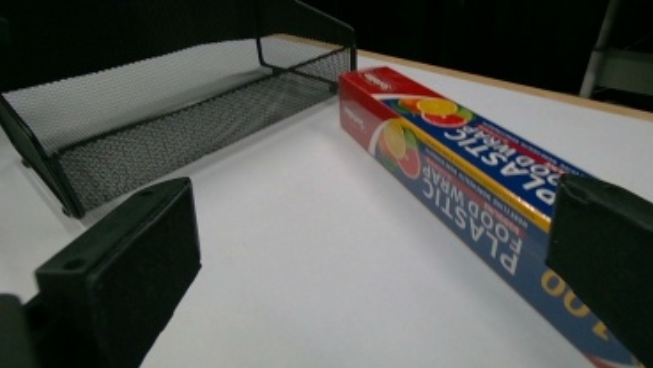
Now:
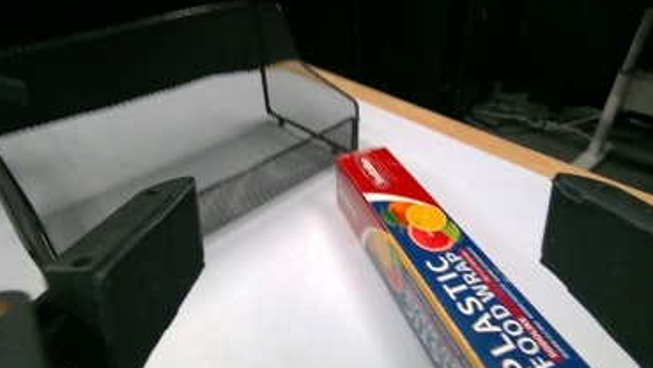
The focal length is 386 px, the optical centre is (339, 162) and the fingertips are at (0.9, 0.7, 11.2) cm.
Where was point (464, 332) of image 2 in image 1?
[492, 176]
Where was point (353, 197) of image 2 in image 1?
[359, 105]
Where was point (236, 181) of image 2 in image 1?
[232, 103]
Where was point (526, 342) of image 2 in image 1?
[555, 178]
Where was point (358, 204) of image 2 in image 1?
[366, 108]
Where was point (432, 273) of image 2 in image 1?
[452, 141]
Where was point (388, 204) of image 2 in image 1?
[397, 100]
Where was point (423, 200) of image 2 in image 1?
[432, 96]
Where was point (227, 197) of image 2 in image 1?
[225, 118]
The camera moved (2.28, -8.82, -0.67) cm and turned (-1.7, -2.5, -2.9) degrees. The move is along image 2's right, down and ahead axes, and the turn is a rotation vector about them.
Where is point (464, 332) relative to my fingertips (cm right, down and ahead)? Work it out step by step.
Same point in image 1: (492, 176)
Lens distortion: small
Without the rotation = (492, 176) rotated by (1.7, 2.5, 2.9) degrees = (511, 173)
Shift in y = 173 - 332 = -159 px
Pixels from centre = 173 - 162 = 11 px
Depth = (focal length * move down - pixels from centre * move ahead) / shift = (386 * (-8.82) - 11 * (-0.67)) / (-159) = (-3404.52 - (-7.37)) / (-159) = -3397.15 / (-159) = 21.4 cm
Right of the camera = (x - centre x) * depth / focal length = (464 - 339) * 21.4 / 386 = 6.9 cm
Down from the camera = (y - centre y) * depth / focal length = (332 - 162) * 21.4 / 386 = 9.4 cm
From the fingertips = (right, down, depth) - fingertips = (6.9, 9.4, 21.4) - (0.9, 0.7, 11.2) = (6.0, 8.7, 10.2) cm
Is that point where the fingertips would close? no
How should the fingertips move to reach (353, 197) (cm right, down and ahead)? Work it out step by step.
Same point in image 1: (359, 105)
Lens distortion: small
Without the rotation = (359, 105) rotated by (1.7, 2.5, 2.9) degrees = (379, 95)
Shift in y = 95 - 197 = -102 px
Pixels from centre = 95 - 162 = -67 px
Depth = (focal length * move down - pixels from centre * move ahead) / shift = (386 * (-8.82) - (-67) * (-0.67)) / (-102) = (-3404.52 - 44.89) / (-102) = -3449.41 / (-102) = 33.8 cm
Right of the camera = (x - centre x) * depth / focal length = (353 - 339) * 33.8 / 386 = 1.2 cm
Down from the camera = (y - centre y) * depth / focal length = (197 - 162) * 33.8 / 386 = 3.1 cm
From the fingertips = (right, down, depth) - fingertips = (1.2, 3.1, 33.8) - (0.9, 0.7, 11.2) = (0.3, 2.4, 22.6) cm
Is that point where the fingertips would close? no
